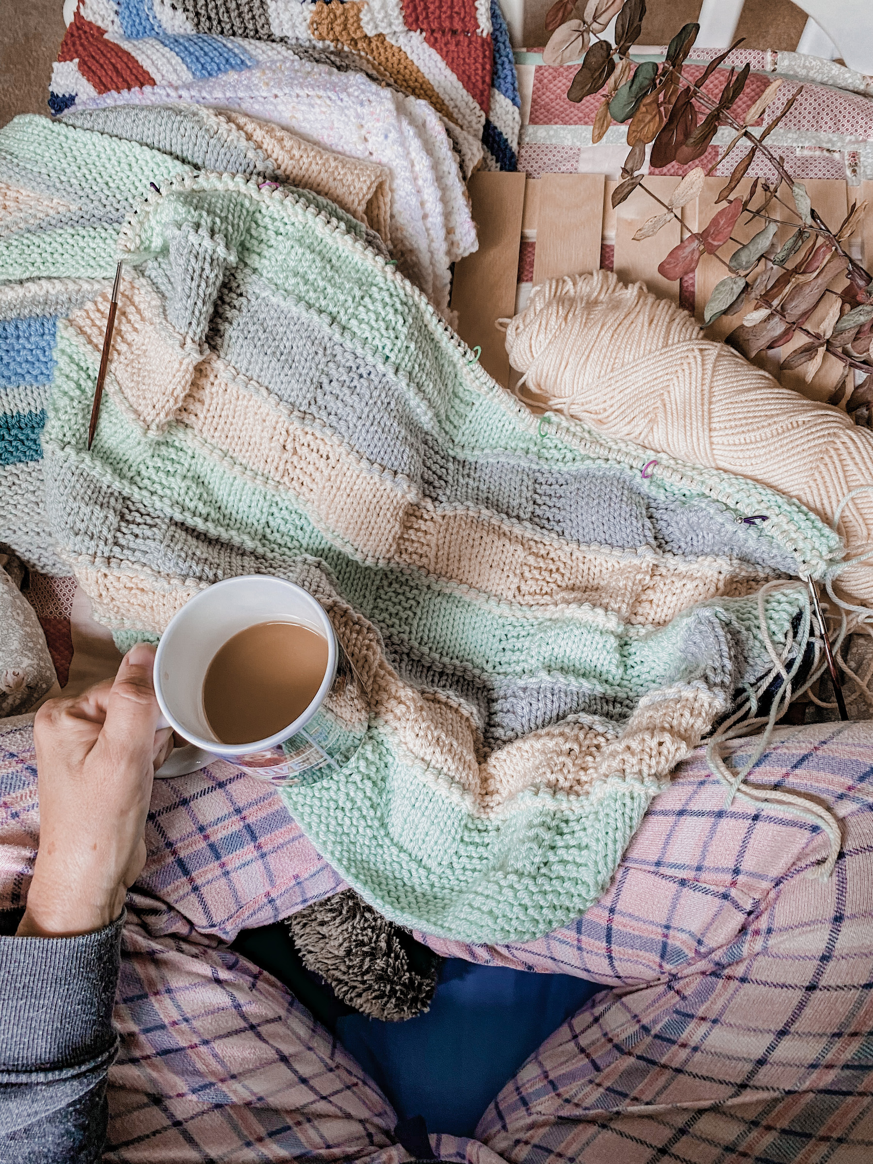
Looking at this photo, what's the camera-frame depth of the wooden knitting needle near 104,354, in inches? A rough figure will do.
23
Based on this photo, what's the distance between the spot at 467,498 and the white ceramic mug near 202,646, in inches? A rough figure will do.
8
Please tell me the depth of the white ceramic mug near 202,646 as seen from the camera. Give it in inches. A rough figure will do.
20
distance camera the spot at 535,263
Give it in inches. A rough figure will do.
28
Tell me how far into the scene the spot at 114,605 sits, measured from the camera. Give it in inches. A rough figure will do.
23
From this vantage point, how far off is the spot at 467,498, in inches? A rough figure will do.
25
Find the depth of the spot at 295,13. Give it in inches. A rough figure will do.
26
